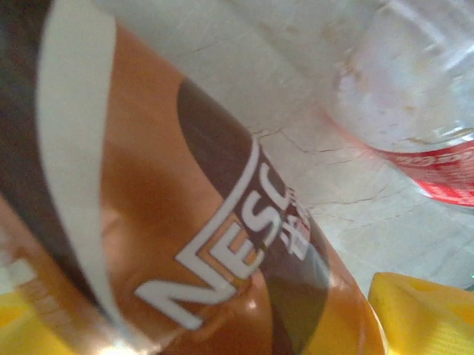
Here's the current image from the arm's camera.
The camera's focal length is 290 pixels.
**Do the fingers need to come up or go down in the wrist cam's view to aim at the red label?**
up

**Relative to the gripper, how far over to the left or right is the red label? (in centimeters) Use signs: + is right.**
5.6

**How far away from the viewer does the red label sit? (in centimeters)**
7.7

